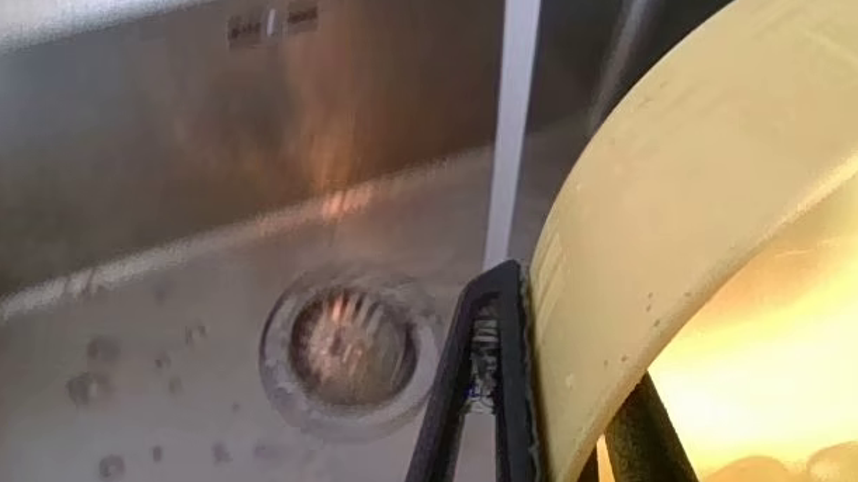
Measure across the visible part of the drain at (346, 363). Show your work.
Real size ~ 11.9 cm
Endpoints: (343, 439), (352, 267)
Size in pixels = sqrt((352 - 343)**2 + (439 - 267)**2) = 172 px
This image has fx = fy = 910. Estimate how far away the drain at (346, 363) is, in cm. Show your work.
Depth = focal length * real size / size in pixels = 910 * 11.9 / 172 = 63.0 cm
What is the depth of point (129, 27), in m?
0.433
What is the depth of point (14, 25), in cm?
41.6
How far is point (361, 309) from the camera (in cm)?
62.1
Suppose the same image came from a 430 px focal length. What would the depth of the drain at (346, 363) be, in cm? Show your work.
Depth = focal length * real size / size in pixels = 430 * 11.9 / 172 = 29.8 cm
